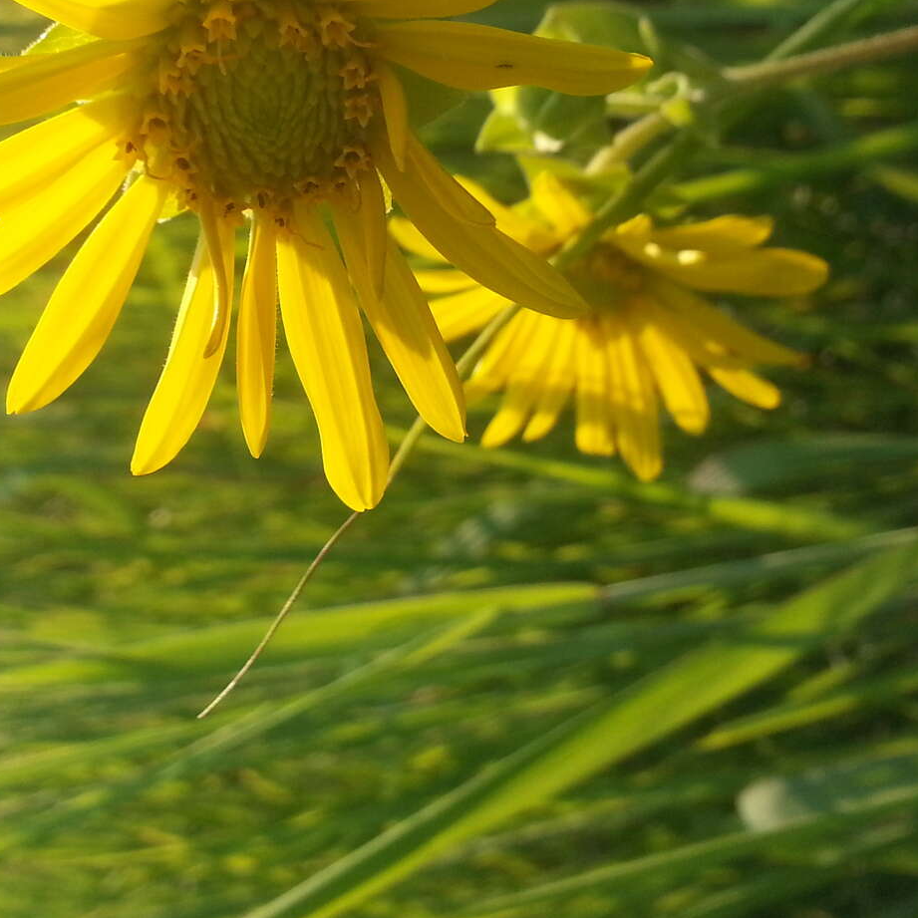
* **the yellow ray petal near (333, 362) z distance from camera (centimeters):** 16.0
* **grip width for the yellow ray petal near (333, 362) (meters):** 0.006
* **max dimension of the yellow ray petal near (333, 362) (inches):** 1.0
